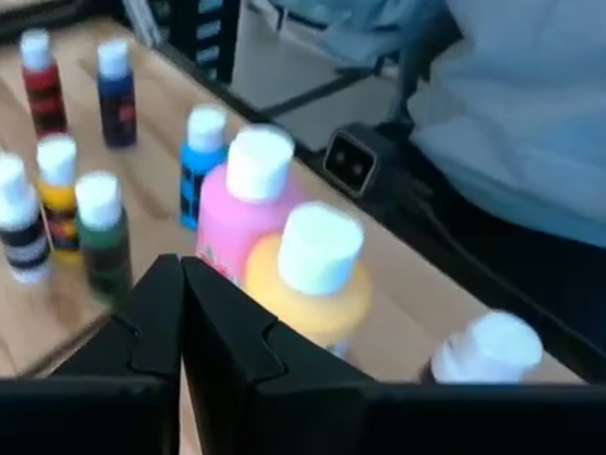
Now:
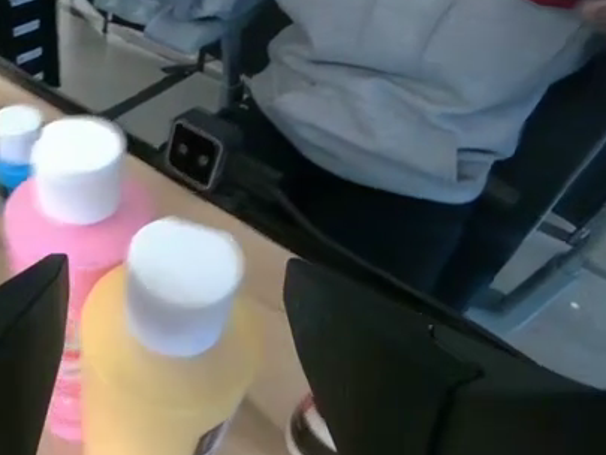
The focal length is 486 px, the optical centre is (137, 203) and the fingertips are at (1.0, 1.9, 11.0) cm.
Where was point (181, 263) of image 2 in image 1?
[322, 233]
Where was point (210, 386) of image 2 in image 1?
[331, 316]
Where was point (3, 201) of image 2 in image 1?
[189, 180]
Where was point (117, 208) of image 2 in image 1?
[280, 193]
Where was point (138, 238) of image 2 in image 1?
[293, 214]
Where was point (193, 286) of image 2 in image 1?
[328, 248]
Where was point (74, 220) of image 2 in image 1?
[249, 198]
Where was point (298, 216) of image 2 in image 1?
[444, 232]
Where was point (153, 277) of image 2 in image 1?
[300, 238]
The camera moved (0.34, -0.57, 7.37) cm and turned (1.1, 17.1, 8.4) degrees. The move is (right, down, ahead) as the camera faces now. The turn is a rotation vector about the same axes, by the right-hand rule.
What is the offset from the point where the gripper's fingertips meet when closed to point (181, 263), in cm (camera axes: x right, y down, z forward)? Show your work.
Same point in image 1: (322, 233)
Lens distortion: small
With the camera's turn undone = (322, 233) rotated by (-1.1, -17.1, -8.4) degrees = (172, 225)
Parallax in y = 225 − 263 = -38 px
Pixels from centre = 225 − 203 = 22 px
Depth = (focal length × move down − pixels from centre × move ahead) / parallax = (486 × (-0.57) − 22 × 7.37) / (-38) = (-277.02 − 162.14) / (-38) = -439.16 / (-38) = 11.6 cm
Right of the camera = (x − centre x) × depth / focal length = (181 − 137) × 11.6 / 486 = 1.1 cm
Down from the camera = (y − centre y) × depth / focal length = (263 − 203) × 11.6 / 486 = 1.4 cm
From the fingertips = (right, down, depth) − fingertips = (1.1, 1.4, 11.6) − (1.0, 1.9, 11.0) = (0.1, -0.5, 0.6) cm
If I closed now, would that point be between the fingertips? maybe
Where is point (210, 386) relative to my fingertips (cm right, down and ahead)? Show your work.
Same point in image 1: (331, 316)
Lens distortion: small
With the camera's turn undone = (331, 316) rotated by (-1.1, -17.1, -8.4) degrees = (191, 300)
Parallax in y = 300 − 386 = -86 px
Pixels from centre = 300 − 203 = 97 px
Depth = (focal length × move down − pixels from centre × move ahead) / parallax = (486 × (-0.57) − 97 × 7.37) / (-86) = (-277.02 − 714.89) / (-86) = -991.91 / (-86) = 11.5 cm
Right of the camera = (x − centre x) × depth / focal length = (210 − 137) × 11.5 / 486 = 1.7 cm
Down from the camera = (y − centre y) × depth / focal length = (386 − 203) × 11.5 / 486 = 4.3 cm
From the fingertips = (right, down, depth) − fingertips = (1.7, 4.3, 11.5) − (1.0, 1.9, 11.0) = (0.7, 2.4, 0.5) cm
If I closed now, would that point be between the fingertips? no
